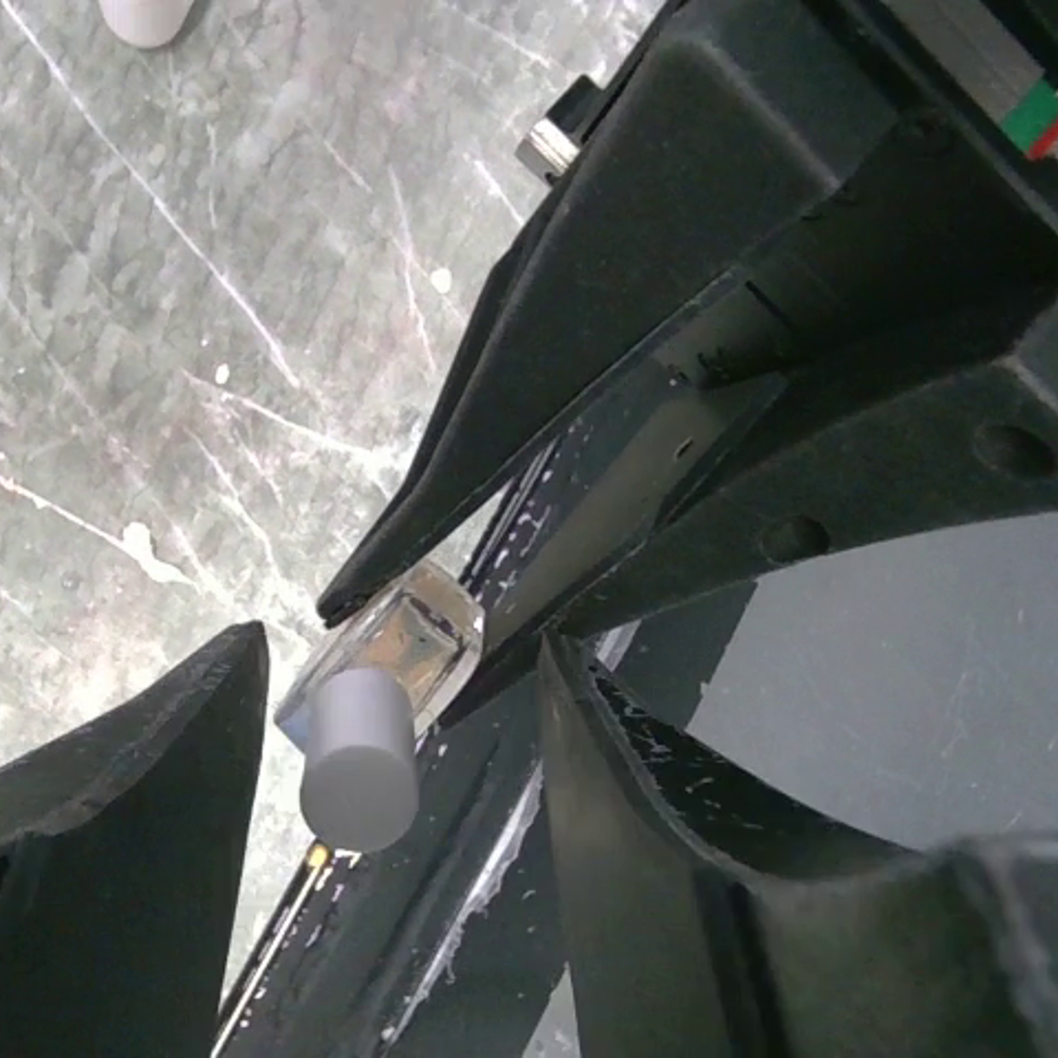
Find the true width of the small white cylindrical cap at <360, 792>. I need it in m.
0.014

